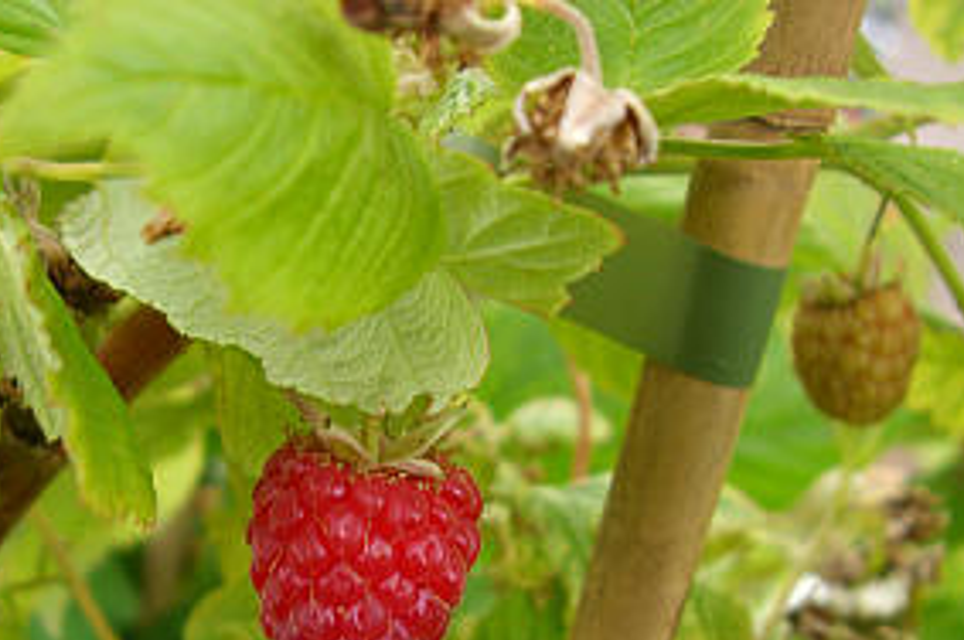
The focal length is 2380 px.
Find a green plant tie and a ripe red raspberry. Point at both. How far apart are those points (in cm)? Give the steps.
Green plant tie: at (669, 294), depth ~ 23.2 cm
Ripe red raspberry: at (359, 566), depth ~ 20.7 cm
Gap in the image plane ~ 4.0 cm
Depth gap = 23.2 - 20.7 = 2.5 cm
Straight-line distance = sqrt(gap in the image plane**2 + depth gap**2) = sqrt(4.0**2 + 2.5**2) = 4.7 cm
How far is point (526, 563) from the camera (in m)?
0.294
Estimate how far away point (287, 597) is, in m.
0.209
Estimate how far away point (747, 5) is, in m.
0.195
